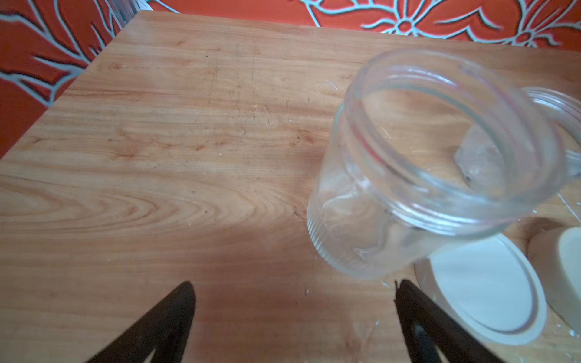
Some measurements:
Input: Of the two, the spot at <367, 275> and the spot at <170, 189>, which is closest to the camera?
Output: spot at <367, 275>
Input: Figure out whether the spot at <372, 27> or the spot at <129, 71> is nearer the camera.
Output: spot at <129, 71>
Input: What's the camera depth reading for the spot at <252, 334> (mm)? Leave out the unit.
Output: 136
